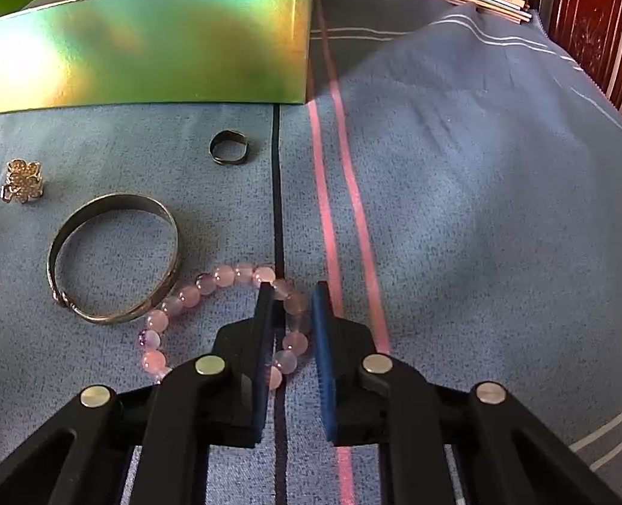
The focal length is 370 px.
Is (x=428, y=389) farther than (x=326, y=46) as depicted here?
No

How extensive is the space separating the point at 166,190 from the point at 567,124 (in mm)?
267

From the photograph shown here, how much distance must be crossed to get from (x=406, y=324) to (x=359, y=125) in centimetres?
10.7

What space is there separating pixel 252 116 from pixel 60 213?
0.111 m

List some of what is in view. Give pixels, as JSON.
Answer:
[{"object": "plain grey metal bangle", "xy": [115, 258]}]

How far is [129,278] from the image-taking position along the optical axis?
0.131 m

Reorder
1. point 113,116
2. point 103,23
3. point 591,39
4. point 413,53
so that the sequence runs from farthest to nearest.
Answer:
point 591,39
point 413,53
point 113,116
point 103,23

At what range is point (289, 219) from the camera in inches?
5.96

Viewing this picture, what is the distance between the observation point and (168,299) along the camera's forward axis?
12.6cm

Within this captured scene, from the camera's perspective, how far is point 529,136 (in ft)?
0.643

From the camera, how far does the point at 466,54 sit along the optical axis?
24.0 cm

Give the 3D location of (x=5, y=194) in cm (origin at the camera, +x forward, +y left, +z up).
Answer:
(13.4, 14.9, 2.2)

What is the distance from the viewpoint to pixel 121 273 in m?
0.132

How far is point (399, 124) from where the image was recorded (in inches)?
7.40

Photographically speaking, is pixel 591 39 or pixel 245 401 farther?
pixel 591 39

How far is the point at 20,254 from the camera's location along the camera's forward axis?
0.424 ft

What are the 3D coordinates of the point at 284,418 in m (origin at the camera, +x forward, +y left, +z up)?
(0.110, 0.008, -0.053)

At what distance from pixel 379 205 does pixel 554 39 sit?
2.242 ft
